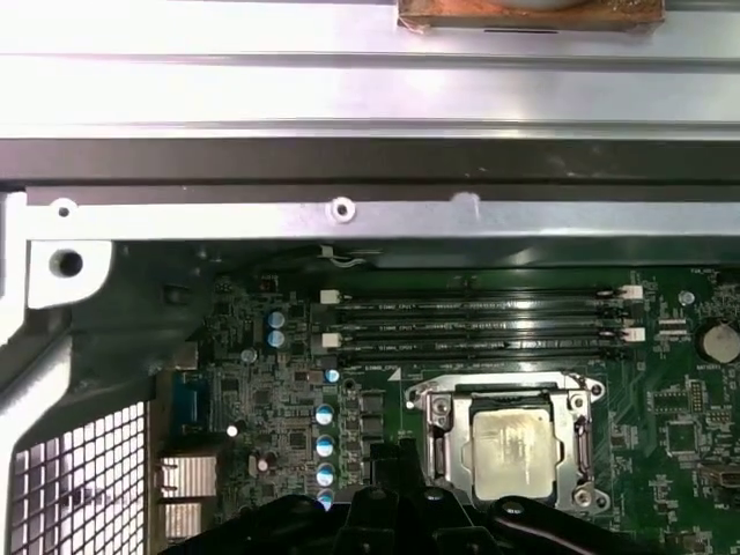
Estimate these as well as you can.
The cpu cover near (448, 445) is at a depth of 222mm.
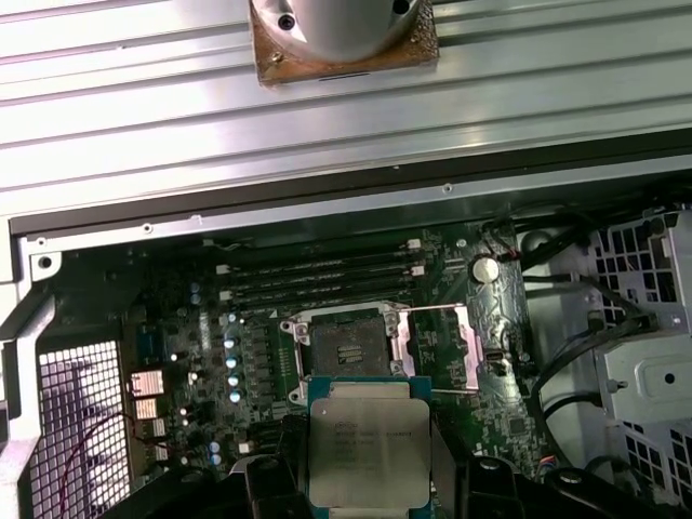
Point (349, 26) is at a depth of 323mm.
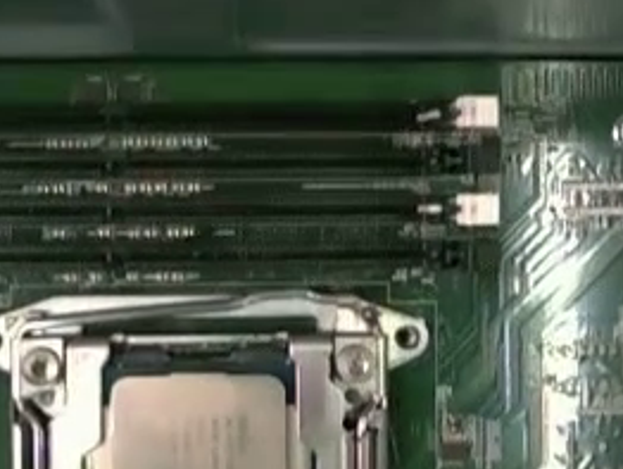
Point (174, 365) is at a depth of 208mm.
